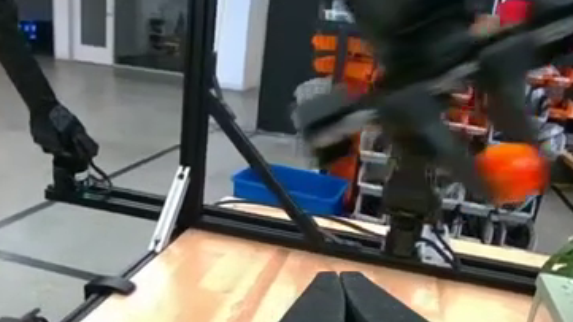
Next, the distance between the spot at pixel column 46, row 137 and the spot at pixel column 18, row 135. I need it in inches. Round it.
~150 in
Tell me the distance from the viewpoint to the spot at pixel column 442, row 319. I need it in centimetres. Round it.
~67 cm
